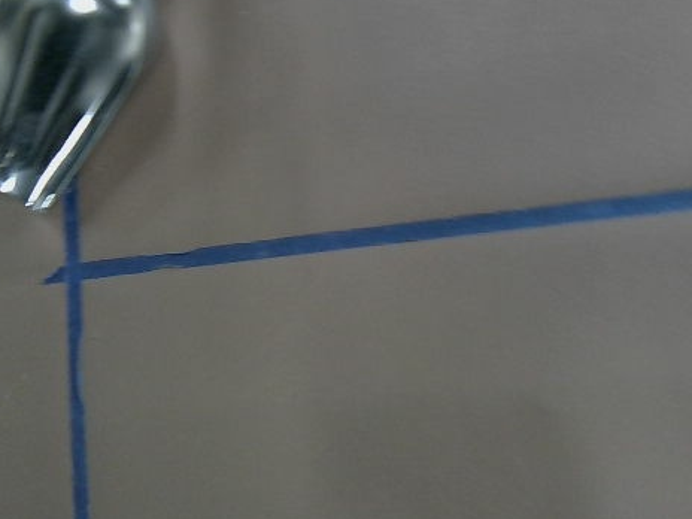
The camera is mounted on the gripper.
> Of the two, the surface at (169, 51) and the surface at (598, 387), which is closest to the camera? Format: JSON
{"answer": "surface at (598, 387)"}
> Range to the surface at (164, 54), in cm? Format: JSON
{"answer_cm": 37.9}
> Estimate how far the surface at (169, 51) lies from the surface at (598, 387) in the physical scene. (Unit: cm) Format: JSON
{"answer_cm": 28.2}
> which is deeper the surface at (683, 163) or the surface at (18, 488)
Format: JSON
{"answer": "surface at (18, 488)"}
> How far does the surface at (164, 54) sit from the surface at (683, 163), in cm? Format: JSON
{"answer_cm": 27.3}
